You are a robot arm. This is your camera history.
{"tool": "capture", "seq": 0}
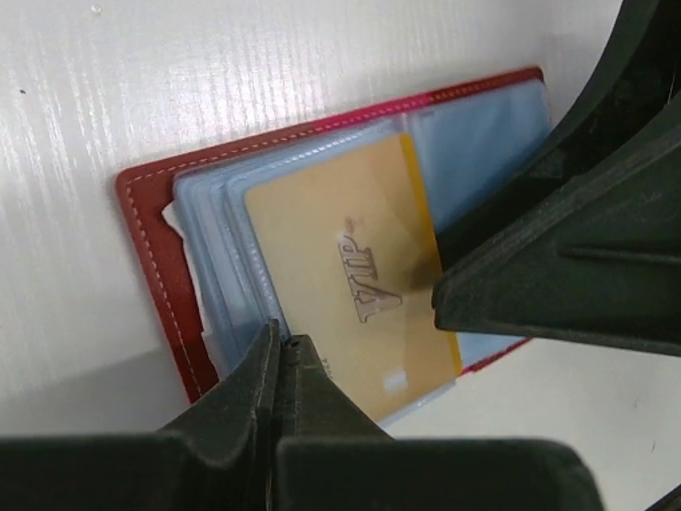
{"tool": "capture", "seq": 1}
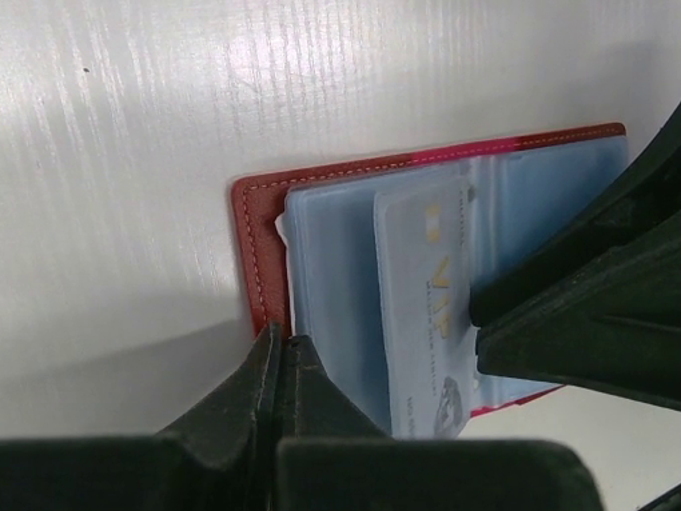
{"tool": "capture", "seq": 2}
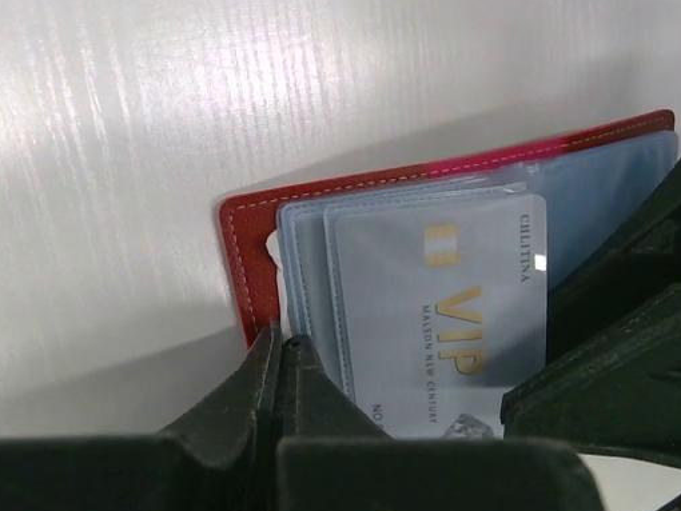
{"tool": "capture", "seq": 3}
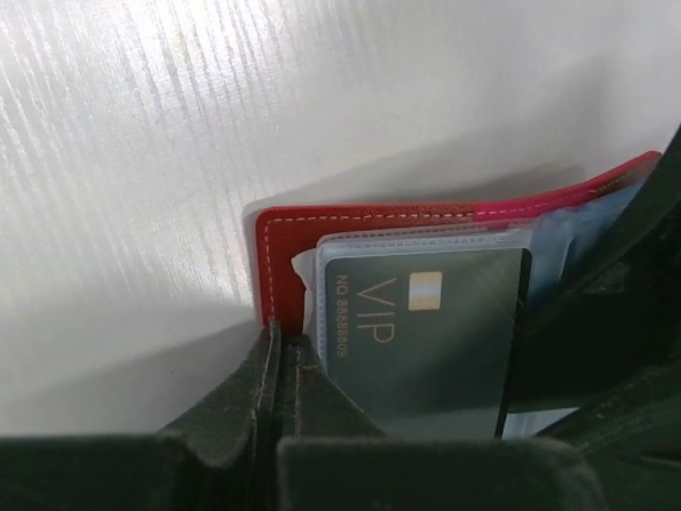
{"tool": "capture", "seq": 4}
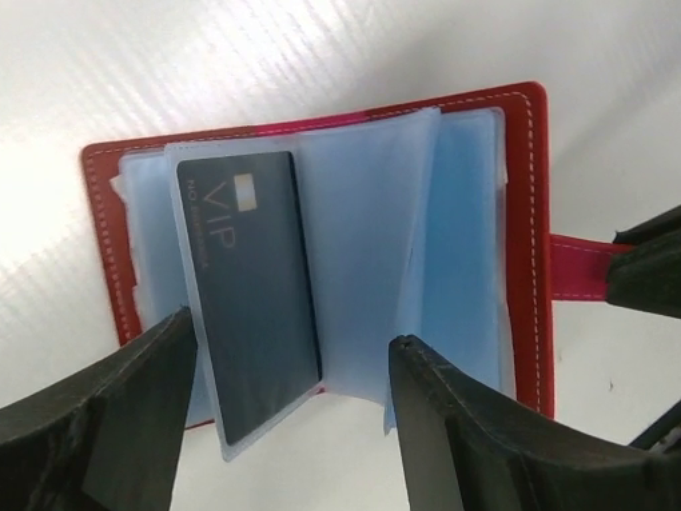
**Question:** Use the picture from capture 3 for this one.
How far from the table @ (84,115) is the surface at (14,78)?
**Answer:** 1.5 centimeters.

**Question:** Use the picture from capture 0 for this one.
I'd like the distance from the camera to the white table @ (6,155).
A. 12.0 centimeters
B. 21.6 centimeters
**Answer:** A

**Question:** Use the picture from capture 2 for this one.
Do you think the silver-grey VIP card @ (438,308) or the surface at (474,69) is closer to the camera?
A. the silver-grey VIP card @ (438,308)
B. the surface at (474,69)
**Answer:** A

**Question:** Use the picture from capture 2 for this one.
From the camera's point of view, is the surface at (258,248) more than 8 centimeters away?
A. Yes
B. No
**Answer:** A

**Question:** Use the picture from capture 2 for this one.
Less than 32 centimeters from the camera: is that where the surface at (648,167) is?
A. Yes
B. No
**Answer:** A

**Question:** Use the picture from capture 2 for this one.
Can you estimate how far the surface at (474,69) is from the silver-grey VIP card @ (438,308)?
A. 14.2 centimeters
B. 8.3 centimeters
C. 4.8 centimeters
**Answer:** B

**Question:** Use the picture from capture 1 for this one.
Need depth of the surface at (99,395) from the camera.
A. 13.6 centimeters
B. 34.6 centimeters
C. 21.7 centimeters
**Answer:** A

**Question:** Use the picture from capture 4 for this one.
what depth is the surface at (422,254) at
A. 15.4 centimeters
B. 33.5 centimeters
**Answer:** A

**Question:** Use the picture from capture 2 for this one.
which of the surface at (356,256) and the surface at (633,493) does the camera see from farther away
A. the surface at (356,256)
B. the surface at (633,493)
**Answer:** B

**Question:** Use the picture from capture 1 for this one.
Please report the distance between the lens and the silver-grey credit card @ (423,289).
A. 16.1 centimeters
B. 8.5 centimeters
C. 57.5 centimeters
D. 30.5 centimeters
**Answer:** A

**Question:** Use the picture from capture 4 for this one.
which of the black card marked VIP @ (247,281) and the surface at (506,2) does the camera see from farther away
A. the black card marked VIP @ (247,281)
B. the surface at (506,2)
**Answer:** B

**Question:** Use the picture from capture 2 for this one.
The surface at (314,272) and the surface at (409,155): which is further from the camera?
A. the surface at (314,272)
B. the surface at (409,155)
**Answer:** B

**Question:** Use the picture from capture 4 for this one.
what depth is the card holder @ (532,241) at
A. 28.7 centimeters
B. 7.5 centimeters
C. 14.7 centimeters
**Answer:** C

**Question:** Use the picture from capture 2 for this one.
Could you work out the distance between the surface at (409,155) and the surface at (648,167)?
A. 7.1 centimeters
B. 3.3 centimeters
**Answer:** A

